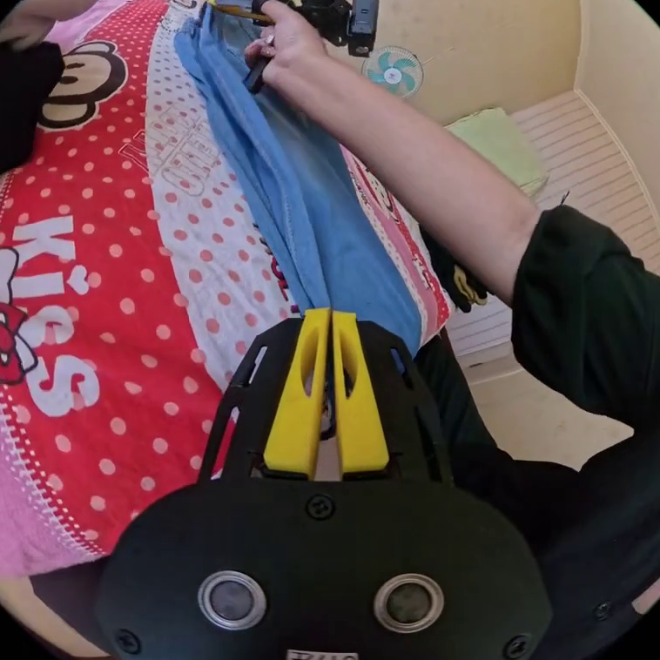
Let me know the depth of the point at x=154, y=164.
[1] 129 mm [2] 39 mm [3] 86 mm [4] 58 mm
[1]
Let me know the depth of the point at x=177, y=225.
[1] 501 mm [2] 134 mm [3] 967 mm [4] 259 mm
[2]
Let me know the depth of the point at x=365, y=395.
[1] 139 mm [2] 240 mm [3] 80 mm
[3]
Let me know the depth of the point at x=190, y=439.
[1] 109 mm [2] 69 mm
[1]
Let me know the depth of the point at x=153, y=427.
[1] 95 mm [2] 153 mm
[1]
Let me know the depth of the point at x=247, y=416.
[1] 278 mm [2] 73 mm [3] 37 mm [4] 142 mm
[2]
